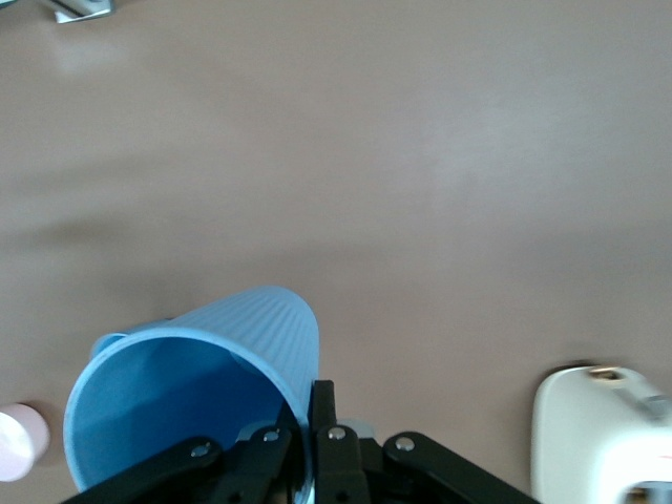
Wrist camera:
Would you say the cup @ (201, 395) or the spot at pixel (655, 259) is farther from the camera? Format: JSON

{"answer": "spot at pixel (655, 259)"}

what is distance of the spot at pixel (286, 148) to the camera
I need it in metres. Format: JSON

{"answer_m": 0.560}

Between the spot at pixel (92, 419) and the spot at pixel (48, 162), which is nearer the lens? Format: JSON

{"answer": "spot at pixel (92, 419)"}

What's the distance to the spot at pixel (203, 78) from the camera position? I need it in metres. Format: JSON

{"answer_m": 0.561}

the camera and the spot at pixel (540, 467) more than 0.43 m apart? Format: JSON

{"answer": true}

Please determine how far apart the spot at pixel (286, 148) and the spot at pixel (403, 18) are. I need it in metres. Format: JSON

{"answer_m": 0.224}

From where this photo was taken, how far away is the spot at pixel (403, 18)? I need it in metres. Format: JSON

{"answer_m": 0.514}

